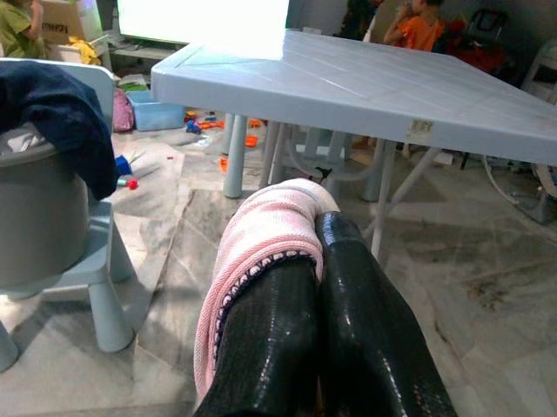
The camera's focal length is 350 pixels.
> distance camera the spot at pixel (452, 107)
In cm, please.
About 56 centimeters.
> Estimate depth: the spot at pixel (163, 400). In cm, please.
About 83 centimeters from the camera.
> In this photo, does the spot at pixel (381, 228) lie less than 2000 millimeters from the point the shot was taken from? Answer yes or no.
yes
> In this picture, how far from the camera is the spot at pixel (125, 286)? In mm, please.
I'd say 1084 millimeters.
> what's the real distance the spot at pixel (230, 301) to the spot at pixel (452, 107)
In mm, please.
Around 600 millimeters.
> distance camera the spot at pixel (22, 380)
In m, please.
Roughly 0.83 meters.
